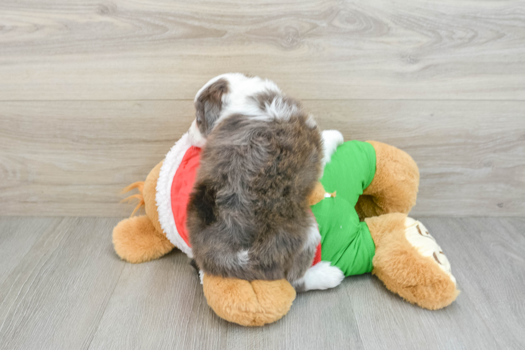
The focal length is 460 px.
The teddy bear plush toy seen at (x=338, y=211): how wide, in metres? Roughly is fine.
Something like 0.24 metres.
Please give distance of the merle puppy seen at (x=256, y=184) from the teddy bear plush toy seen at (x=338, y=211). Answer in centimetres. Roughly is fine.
Just about 13 centimetres.
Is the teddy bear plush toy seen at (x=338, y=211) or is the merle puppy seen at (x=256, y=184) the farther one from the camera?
The teddy bear plush toy is the farther one.
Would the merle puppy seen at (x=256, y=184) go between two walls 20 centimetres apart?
yes
